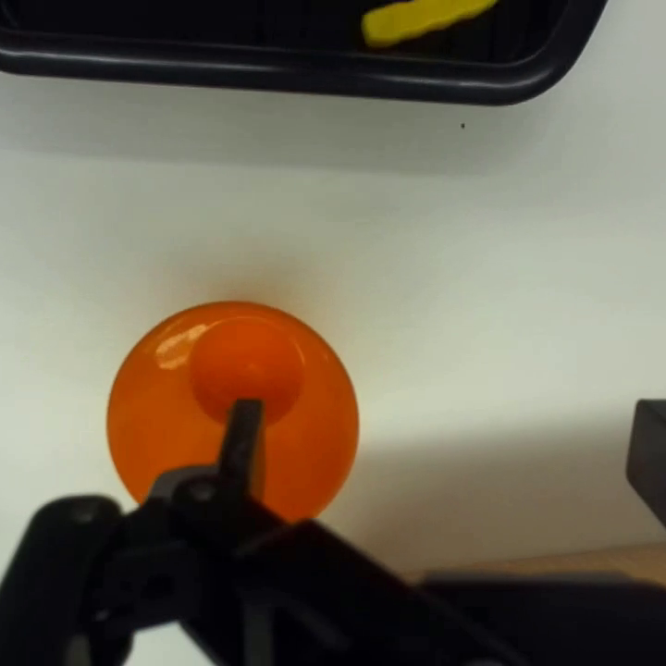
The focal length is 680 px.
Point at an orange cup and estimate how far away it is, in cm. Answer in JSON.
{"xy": [230, 352], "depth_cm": 20.6}
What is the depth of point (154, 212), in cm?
27.8
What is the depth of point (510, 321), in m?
0.29
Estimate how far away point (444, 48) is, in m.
0.27
